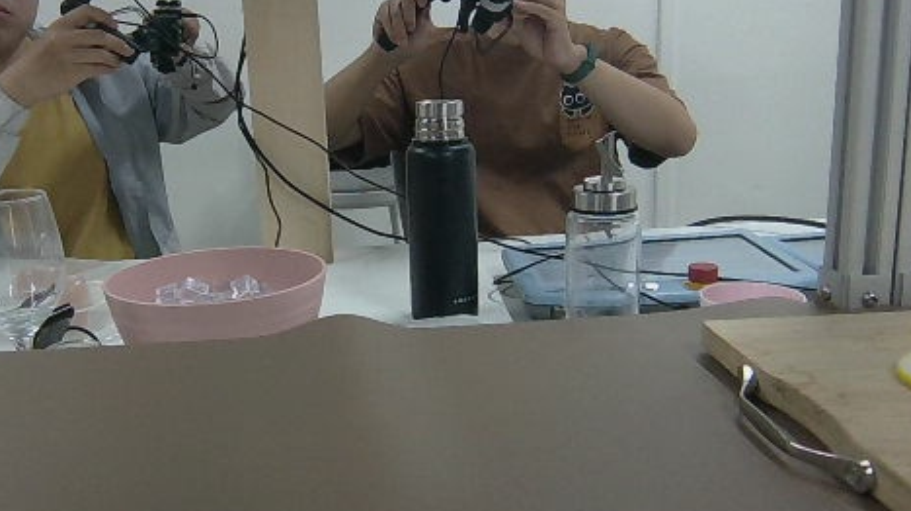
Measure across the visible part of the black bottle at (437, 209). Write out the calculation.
True span: about 6.9 cm
Edge pixels: (406, 210), (474, 208)
Span in the image = sqrt((474 - 406)^2 + (210 - 208)^2) = 68 px
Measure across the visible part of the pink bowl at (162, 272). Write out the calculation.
True span: about 17.8 cm
Edge pixels: (106, 300), (323, 287)
Span in the image = sqrt((323 - 106)^2 + (300 - 287)^2) = 217 px
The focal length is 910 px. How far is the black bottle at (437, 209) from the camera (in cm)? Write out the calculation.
Distance from the camera = focal length * true span / span in the image = 910 * 6.9 / 68 = 92.3 cm
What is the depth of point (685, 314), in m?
0.594
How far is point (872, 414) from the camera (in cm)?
39.8
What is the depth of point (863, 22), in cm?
54.0
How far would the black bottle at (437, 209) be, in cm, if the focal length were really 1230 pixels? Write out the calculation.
Distance from the camera = focal length * true span / span in the image = 1230 * 6.9 / 68 = 124.8 cm
